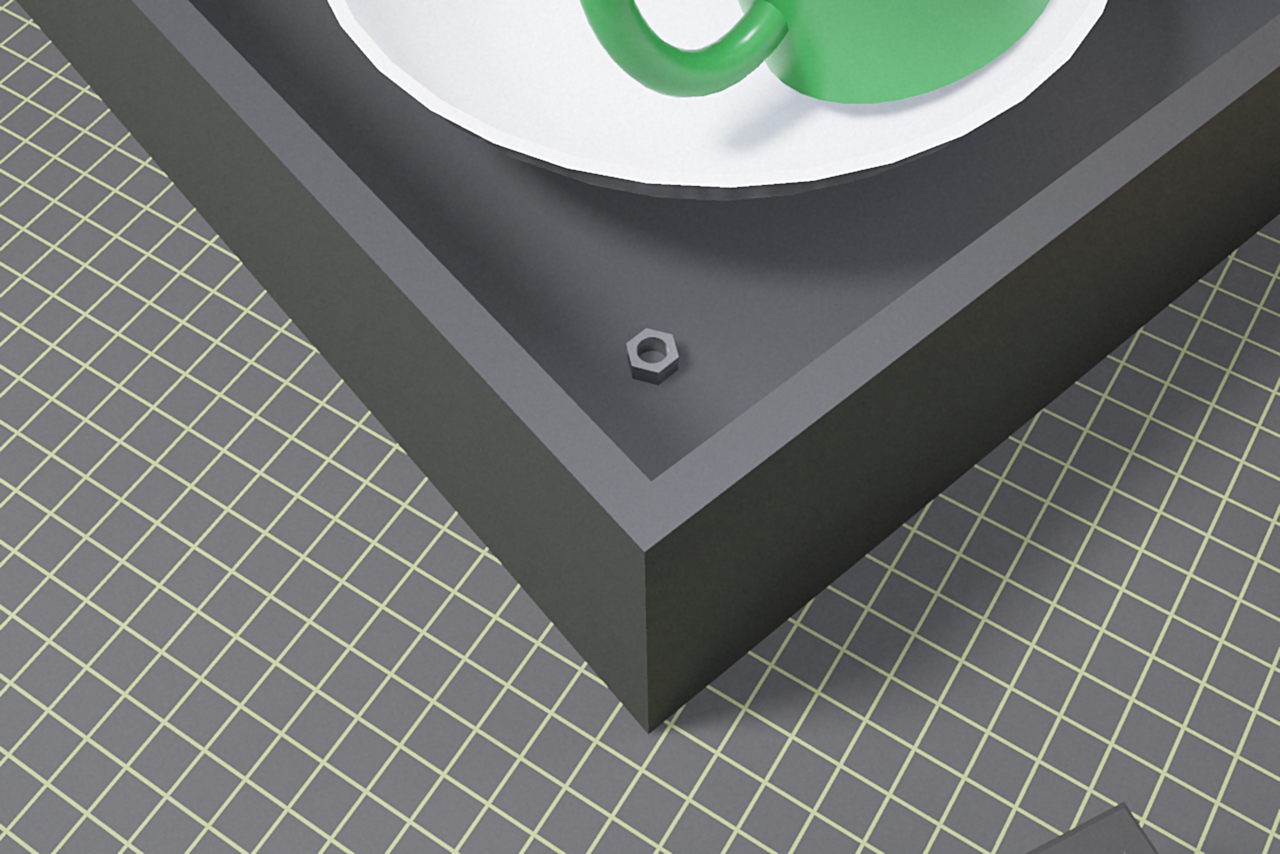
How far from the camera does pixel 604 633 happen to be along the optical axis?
214 mm

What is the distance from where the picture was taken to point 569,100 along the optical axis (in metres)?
0.302

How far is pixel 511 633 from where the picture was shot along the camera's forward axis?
0.243m

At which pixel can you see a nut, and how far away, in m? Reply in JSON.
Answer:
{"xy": [652, 344], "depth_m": 0.269}

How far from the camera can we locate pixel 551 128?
0.956 ft

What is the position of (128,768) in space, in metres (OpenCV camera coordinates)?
(-0.090, 0.060, 0.231)

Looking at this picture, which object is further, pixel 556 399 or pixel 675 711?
pixel 675 711

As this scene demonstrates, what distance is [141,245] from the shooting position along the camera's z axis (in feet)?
0.956

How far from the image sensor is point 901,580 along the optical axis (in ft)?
0.812

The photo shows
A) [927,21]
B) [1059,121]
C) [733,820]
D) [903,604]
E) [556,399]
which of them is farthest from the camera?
[1059,121]

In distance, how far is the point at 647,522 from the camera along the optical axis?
0.171m

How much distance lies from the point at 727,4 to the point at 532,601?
0.159 meters

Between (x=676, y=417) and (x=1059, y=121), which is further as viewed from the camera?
(x=1059, y=121)

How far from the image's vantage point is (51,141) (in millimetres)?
308

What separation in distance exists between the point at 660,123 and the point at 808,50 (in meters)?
0.038

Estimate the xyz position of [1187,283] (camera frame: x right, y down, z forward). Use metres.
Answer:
(0.116, -0.030, 0.277)

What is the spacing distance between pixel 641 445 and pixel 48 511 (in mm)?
117

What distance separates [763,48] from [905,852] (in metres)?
0.161
